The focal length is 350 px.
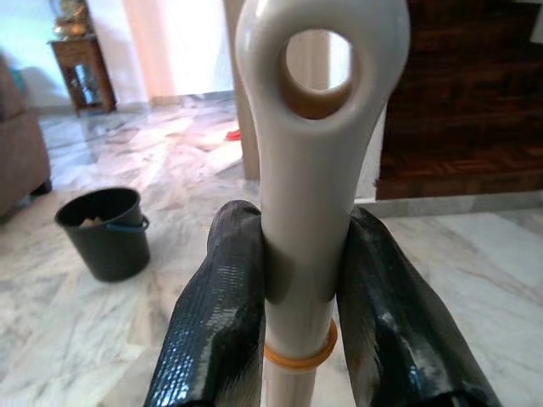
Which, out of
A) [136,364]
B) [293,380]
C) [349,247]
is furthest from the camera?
[136,364]

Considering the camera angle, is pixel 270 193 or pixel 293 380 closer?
pixel 270 193

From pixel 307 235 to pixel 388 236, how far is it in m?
0.021

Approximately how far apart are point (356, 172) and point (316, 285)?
0.100 feet

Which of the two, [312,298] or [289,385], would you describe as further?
[289,385]

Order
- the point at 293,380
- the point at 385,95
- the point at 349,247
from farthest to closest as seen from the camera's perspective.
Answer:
the point at 293,380 > the point at 349,247 > the point at 385,95

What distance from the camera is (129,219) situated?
1.124m

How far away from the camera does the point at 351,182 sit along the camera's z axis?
0.234ft

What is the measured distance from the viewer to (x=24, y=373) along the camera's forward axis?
0.939 metres

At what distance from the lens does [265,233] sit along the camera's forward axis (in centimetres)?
7.8

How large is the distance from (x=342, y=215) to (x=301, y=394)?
0.268ft

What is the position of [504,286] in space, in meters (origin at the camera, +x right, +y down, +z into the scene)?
(0.705, 0.258, 1.058)

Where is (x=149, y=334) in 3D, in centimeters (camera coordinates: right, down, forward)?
(-35.7, 38.5, 100.6)

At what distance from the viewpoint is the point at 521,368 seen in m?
0.843

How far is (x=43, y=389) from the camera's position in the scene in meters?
0.891

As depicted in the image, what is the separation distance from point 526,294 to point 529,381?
29.0 cm

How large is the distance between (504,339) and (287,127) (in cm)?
109.8

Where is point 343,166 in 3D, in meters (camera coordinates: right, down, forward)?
(0.013, -0.007, 0.066)

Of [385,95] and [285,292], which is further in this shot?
[285,292]

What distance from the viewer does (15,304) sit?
1175 millimetres

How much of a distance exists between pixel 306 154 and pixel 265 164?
0.033 feet

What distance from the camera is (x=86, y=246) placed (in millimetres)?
1110

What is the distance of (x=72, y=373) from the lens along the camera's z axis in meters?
0.921
